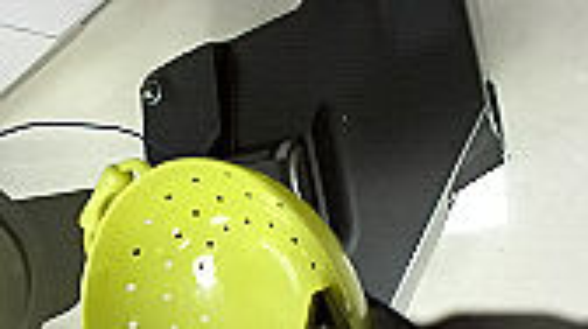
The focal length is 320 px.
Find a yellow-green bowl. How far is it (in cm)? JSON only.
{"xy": [211, 253], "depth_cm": 16.1}
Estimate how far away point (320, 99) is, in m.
0.48
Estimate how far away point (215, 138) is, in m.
0.60
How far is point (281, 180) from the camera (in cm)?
39.6
